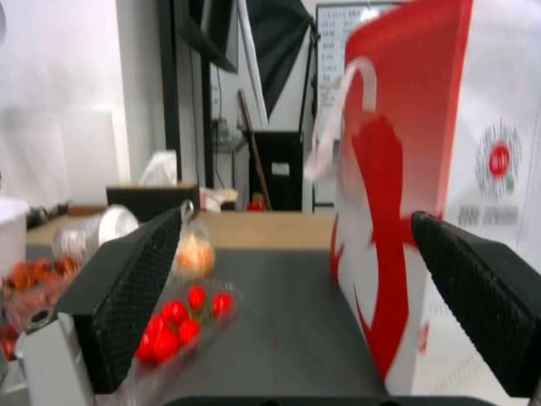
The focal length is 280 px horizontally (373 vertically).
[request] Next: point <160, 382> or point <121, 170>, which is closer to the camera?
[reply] Pretty sure it's point <160, 382>.
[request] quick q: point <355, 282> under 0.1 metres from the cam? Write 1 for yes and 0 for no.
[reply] 0
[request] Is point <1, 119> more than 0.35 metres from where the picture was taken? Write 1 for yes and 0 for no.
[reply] 1
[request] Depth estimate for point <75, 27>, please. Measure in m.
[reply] Roughly 0.769 metres from the viewpoint.
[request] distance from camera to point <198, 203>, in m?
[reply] I'd say 0.824 metres.
